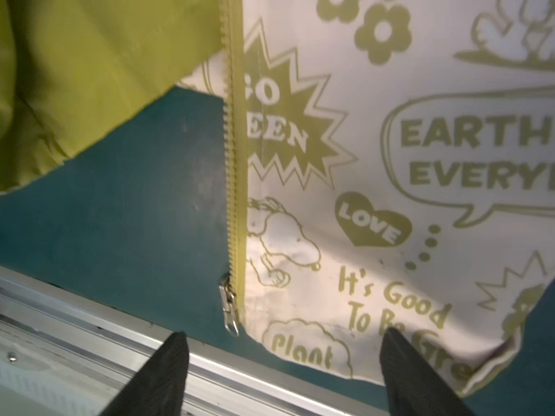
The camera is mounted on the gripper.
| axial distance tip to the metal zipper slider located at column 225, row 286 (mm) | 54 |
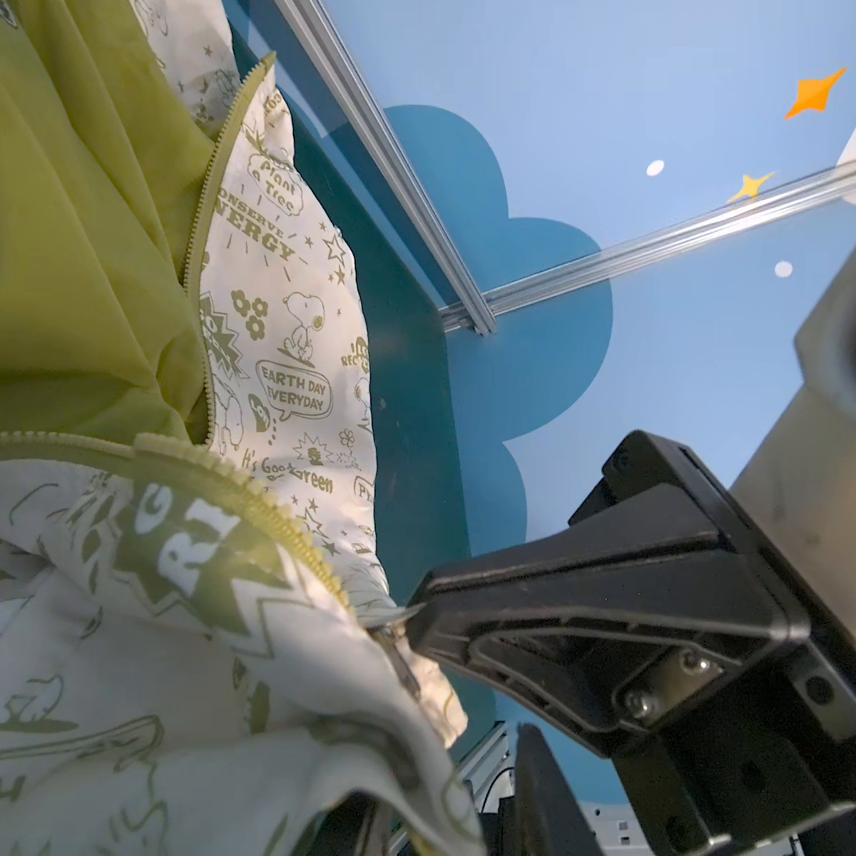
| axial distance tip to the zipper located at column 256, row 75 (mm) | 339 |
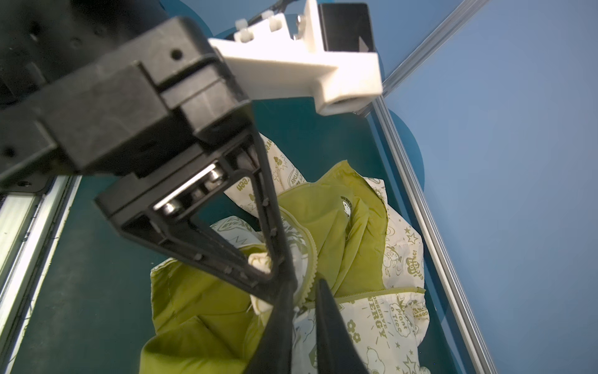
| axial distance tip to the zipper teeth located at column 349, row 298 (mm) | 181 |
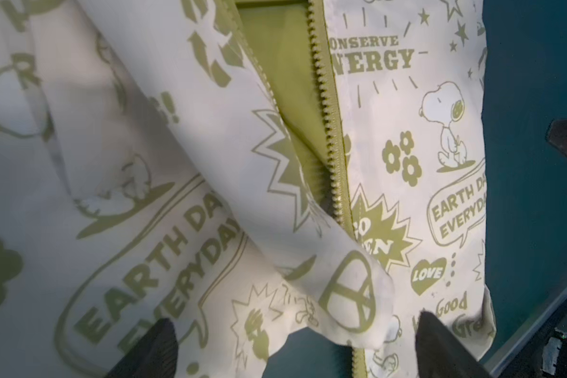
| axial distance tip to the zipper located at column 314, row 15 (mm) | 96 |
